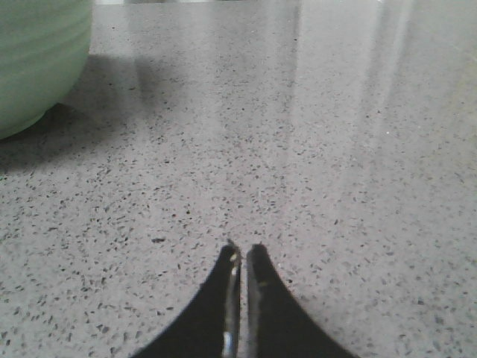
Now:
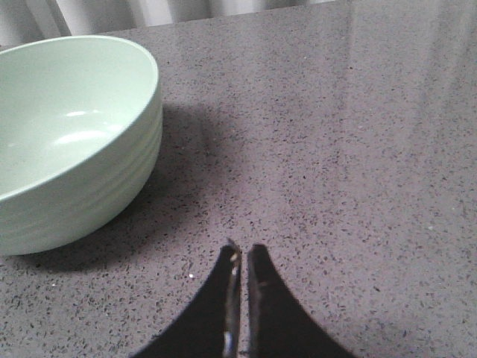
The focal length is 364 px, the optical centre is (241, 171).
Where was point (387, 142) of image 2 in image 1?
[326, 87]
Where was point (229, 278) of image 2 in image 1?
on the gripper
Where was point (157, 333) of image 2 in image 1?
[56, 226]
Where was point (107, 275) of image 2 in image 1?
[7, 178]
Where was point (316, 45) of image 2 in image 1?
[264, 24]
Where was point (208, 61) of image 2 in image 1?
[155, 29]
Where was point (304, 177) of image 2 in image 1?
[243, 109]
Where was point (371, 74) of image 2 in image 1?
[314, 44]
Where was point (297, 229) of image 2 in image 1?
[231, 145]
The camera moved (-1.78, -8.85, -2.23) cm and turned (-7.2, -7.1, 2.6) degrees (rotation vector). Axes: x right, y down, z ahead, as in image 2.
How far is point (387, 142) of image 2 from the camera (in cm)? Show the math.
Match in image 1: (326, 87)
Lens distortion: small
With the camera's turn undone = (326, 87) rotated by (7.2, 7.1, -2.6) degrees = (374, 28)
Parallax in y = 28 - 142 = -114 px
Pixels from centre = 28 - 171 = -143 px
Depth = (focal length * move down - pixels from centre * move ahead) / parallax = (364 * (-8.85) - (-143) * (-2.23)) / (-114) = (-3221.4 - 318.89) / (-114) = -3540.29 / (-114) = 31.1 cm
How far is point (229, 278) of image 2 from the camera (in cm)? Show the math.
Match in image 1: it moves with the camera, so can't triangulate
Depth by eye ≈ 9.0 cm
